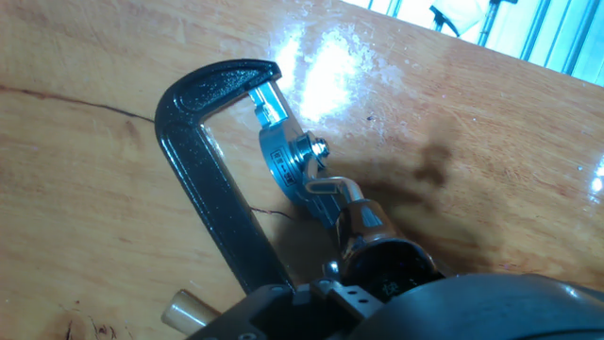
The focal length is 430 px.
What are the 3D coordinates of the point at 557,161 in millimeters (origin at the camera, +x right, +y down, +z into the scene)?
(248, -10, 427)

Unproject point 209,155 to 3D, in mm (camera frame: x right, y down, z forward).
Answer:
(-86, -14, 374)

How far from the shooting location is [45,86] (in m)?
0.43

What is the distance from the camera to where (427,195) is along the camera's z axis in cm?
43.3

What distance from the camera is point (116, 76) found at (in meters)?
0.42

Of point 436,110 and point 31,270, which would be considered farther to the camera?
point 31,270

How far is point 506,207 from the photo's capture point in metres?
0.43

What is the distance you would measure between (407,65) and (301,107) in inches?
4.36

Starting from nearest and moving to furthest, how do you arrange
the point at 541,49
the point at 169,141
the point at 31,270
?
1. the point at 169,141
2. the point at 541,49
3. the point at 31,270

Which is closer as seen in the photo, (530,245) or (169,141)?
(169,141)

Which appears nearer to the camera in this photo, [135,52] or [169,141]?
[169,141]

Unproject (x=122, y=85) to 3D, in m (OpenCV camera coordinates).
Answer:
(-0.184, -0.085, 0.424)

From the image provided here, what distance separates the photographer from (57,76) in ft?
1.39

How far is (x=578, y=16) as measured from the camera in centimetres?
41.3

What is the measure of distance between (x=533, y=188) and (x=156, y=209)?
1.257ft

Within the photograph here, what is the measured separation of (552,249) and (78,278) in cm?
49.1

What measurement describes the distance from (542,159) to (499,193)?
0.05m

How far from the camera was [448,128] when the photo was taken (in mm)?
424

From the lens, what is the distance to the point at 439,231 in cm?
43.7

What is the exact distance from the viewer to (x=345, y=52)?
417 mm

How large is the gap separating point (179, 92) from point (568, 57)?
0.37 m

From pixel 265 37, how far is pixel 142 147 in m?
0.17

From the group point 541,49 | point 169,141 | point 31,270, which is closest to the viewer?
point 169,141
